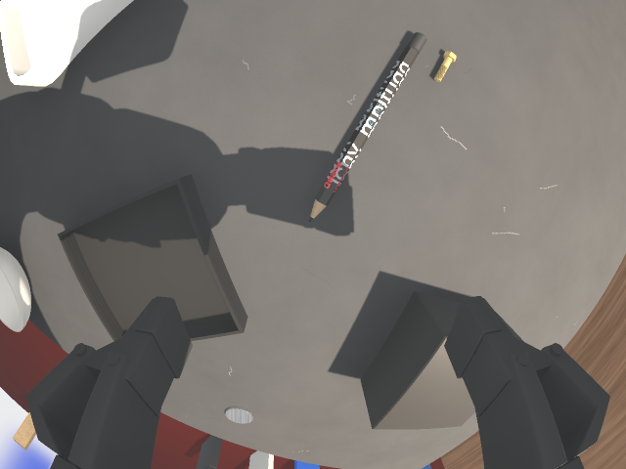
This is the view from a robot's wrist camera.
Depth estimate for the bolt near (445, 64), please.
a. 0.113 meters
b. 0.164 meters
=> a.
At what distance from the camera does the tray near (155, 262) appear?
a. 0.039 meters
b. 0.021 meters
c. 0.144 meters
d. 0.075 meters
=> c.
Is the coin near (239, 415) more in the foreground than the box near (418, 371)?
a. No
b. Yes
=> a.
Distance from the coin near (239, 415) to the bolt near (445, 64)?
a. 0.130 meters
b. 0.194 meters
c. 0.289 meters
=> c.
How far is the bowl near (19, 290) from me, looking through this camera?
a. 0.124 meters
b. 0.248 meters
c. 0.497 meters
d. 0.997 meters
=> a.
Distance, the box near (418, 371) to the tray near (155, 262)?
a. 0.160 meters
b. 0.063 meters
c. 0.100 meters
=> a.
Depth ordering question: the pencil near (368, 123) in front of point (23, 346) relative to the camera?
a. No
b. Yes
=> b.
